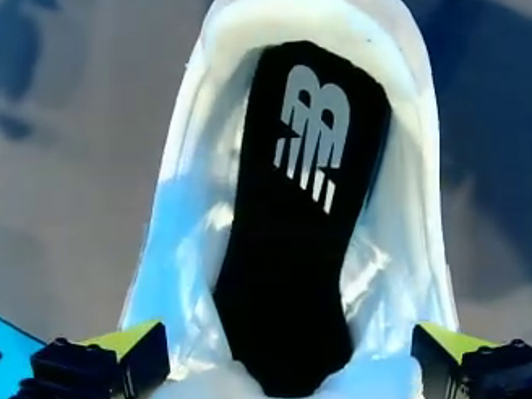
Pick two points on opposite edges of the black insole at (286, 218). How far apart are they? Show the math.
True span ≈ 5.4 cm
Endpoints: (234, 210), (354, 229)
Span in the image = √((354 − 234)² + (229 − 210)²) = 121 px
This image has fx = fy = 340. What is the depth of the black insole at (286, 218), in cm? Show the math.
Distance = focal length × true span / span in the image = 340 × 5.4 / 121 = 15.2 cm
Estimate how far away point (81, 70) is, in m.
0.18
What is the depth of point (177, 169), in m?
0.12
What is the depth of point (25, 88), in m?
0.19
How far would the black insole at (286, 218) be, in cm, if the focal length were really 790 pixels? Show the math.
Distance = focal length × true span / span in the image = 790 × 5.4 / 121 = 35.3 cm
